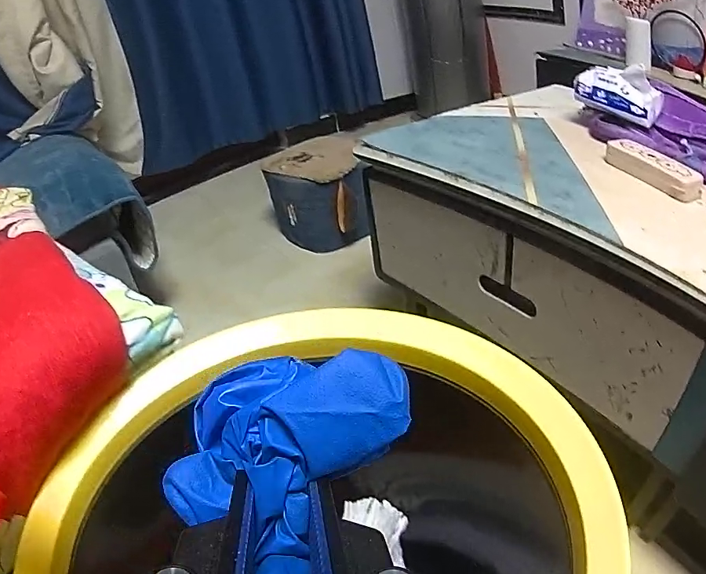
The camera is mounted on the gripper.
How far off is the spot at pixel (x=554, y=30) from whoever took this picture? Tell me briefly.
Answer:
Roughly 1.9 m from the viewpoint.
I need the depth offset of the spot at pixel (x=113, y=114) relative to the crumpled blue glove at (x=297, y=427), please. Tell me briefly.
Answer:
Looks like 1.5 m.
Can you tell me whether the spot at pixel (x=155, y=220) or the yellow-rimmed bin at (x=591, y=474) is closer to the camera? Tell me briefly.
Answer:
Closer: the yellow-rimmed bin at (x=591, y=474)
